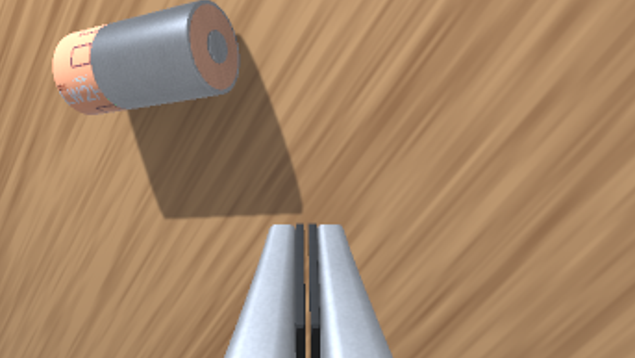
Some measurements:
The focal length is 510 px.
Give the straight-line distance between the battery at (149, 60) and the tool tip. Tell me briefly.
Answer: 0.09 m away.
Lateral shift needed to align the end effector with the spot at pixel (526, 232)? Tell me briefly.
Answer: Close to 0.07 m to the right.
Check the distance from my fingertips to the spot at pixel (87, 84). Tell me briefly.
Answer: I estimate 0.11 m.
